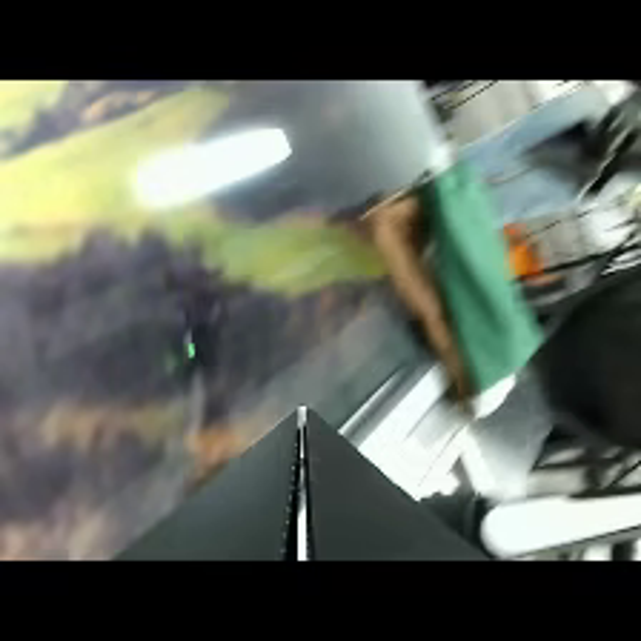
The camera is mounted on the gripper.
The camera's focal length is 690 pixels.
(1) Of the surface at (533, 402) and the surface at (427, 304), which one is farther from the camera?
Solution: The surface at (533, 402).
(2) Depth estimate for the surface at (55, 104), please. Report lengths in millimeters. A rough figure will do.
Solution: 567mm.
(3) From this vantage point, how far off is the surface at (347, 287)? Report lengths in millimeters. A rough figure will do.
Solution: 852mm.
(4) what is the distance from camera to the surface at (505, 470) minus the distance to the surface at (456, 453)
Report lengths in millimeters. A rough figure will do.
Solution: 165mm.
